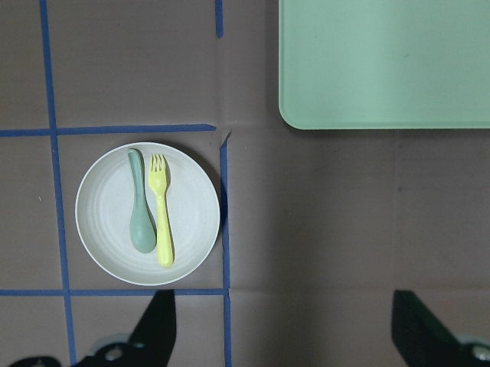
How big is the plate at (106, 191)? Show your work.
Actual span ≈ 20.3 cm
Opposite edges: (75, 214), (219, 214)
Span in the image = 219 − 75 = 144 px
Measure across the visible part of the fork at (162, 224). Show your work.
Actual span ≈ 16.1 cm
Opposite edges: (155, 154), (167, 267)
Span in the image = √((167 − 155)² + (267 − 154)²) = 114 px
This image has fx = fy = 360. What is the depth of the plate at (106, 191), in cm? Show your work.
Distance from the camera = focal length × actual span / span in the image = 360 × 20.3 / 144 = 50.8 cm
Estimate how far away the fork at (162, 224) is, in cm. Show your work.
Distance from the camera = focal length × actual span / span in the image = 360 × 16.1 / 114 = 50.8 cm
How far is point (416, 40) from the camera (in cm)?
46.7
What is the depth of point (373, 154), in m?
0.492
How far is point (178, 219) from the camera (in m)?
0.512
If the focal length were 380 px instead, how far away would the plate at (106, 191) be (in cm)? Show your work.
Distance from the camera = focal length × actual span / span in the image = 380 × 20.3 / 144 = 53.6 cm
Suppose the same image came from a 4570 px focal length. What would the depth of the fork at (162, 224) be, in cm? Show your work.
Distance from the camera = focal length × actual span / span in the image = 4570 × 16.1 / 114 = 645.4 cm
